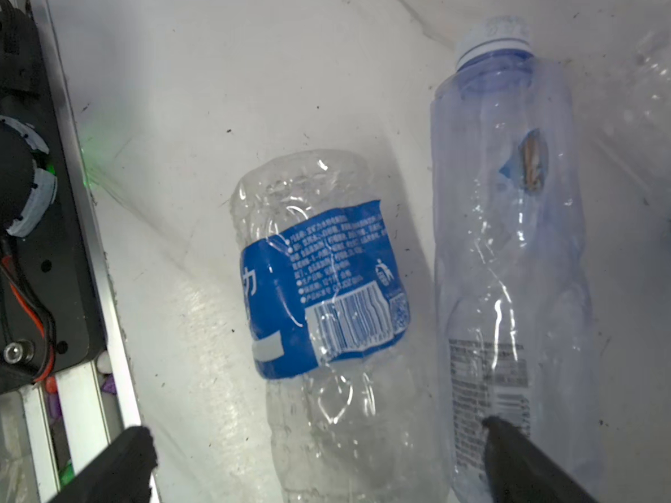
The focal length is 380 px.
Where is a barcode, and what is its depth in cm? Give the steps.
Pixel: (350, 324)
Edge pixels: (310, 334), (389, 309)
Apparent span = √((389 - 310)² + (334 - 309)²) = 83 px
True span ≈ 2.8 cm
Depth = focal length · true span / apparent span = 380 · 2.8 / 83 = 12.8 cm
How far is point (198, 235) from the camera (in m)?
0.20
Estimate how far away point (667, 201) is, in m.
0.17
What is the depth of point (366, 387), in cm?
12.8
